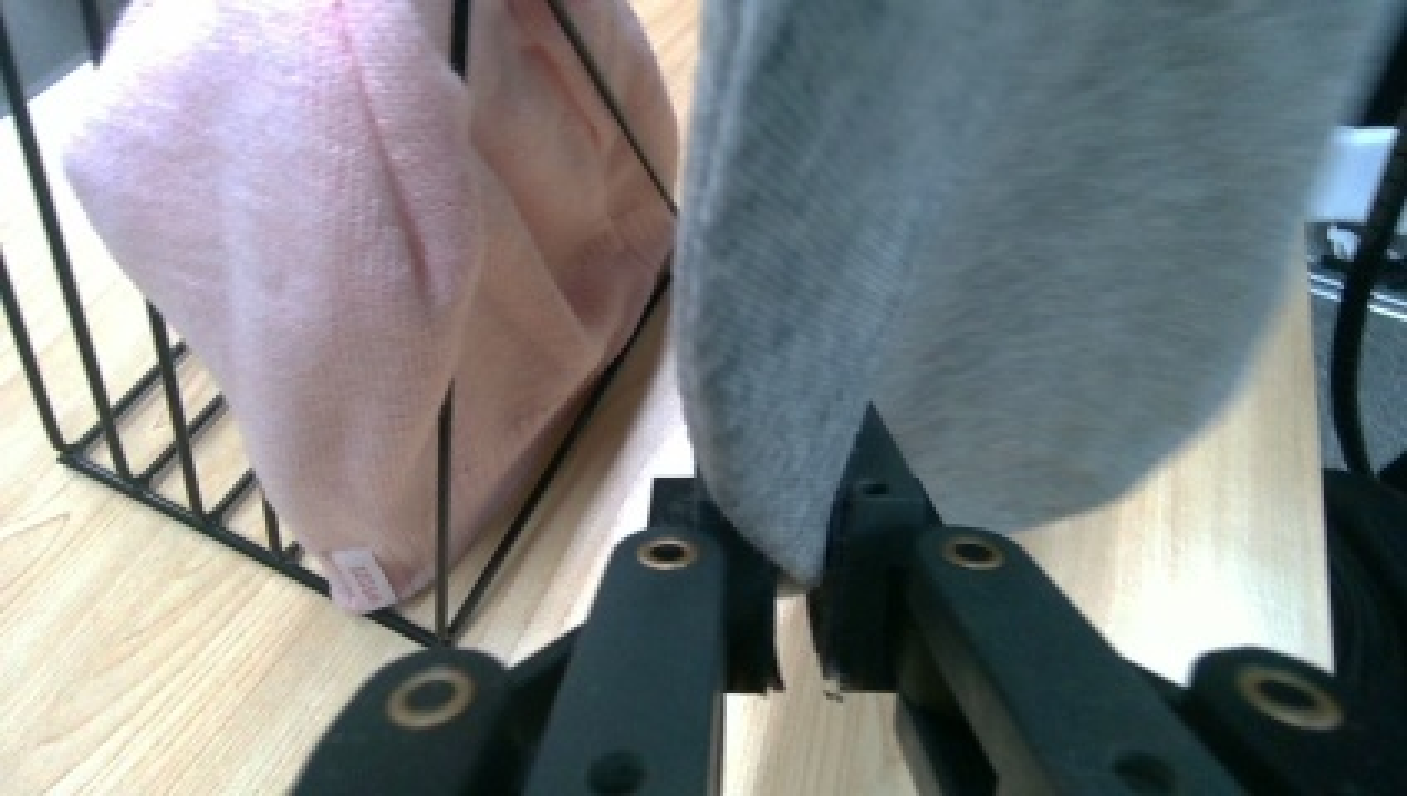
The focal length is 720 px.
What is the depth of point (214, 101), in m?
0.115
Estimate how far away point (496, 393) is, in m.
0.204
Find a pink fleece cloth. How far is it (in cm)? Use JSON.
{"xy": [389, 223], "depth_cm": 12.0}
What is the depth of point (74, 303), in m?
0.207
